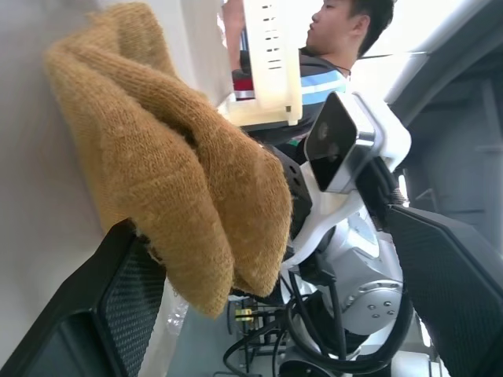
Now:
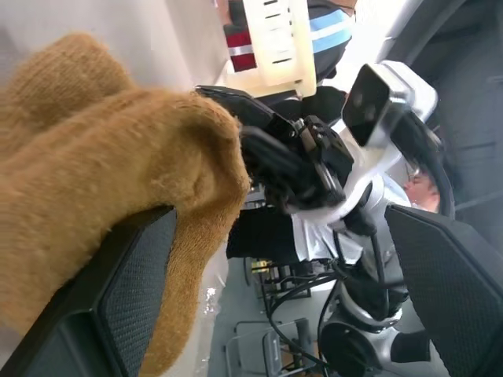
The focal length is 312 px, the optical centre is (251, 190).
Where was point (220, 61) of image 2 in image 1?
[225, 92]
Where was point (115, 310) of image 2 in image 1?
on the gripper
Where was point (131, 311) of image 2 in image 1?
on the gripper
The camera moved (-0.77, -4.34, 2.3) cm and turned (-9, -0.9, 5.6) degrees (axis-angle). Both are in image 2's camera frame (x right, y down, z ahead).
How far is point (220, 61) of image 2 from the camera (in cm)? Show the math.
In image 1: (225, 92)
Lens distortion: small
Corrected for the turn = (225, 92) rotated by (9, 0.9, -5.6) degrees = (216, 38)
Shift in y = 38 − 61 = -23 px
Pixels from centre = 38 − 190 = -152 px
Depth = (focal length × move down − pixels from centre × move ahead) / shift = (312 × (-4.34) − (-152) × 2.3) / (-23) = (-1354.08 − (-349.6)) / (-23) = -1004.48 / (-23) = 43.7 cm
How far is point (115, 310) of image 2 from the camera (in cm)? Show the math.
In image 1: it moves with the camera, so can't triangulate
Depth ≈ 6.0 cm
